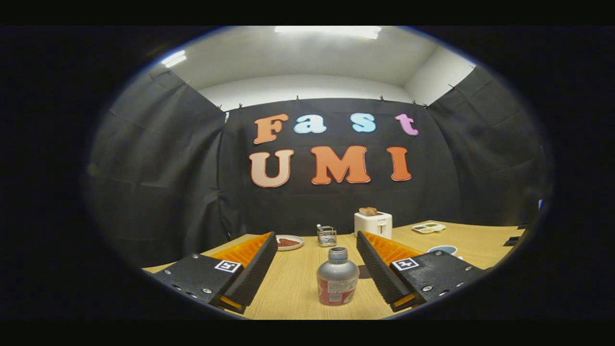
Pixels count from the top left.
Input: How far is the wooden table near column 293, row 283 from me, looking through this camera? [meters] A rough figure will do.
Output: About 0.31 m from the camera.
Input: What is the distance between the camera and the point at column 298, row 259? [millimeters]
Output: 492 mm from the camera.
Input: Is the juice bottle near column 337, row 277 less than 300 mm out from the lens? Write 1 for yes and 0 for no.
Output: 1
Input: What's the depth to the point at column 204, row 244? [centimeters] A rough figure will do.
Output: Depth: 70 cm.
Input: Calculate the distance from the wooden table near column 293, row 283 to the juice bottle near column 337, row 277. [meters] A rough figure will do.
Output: About 0.18 m.
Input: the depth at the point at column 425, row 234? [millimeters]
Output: It's 556 mm away.
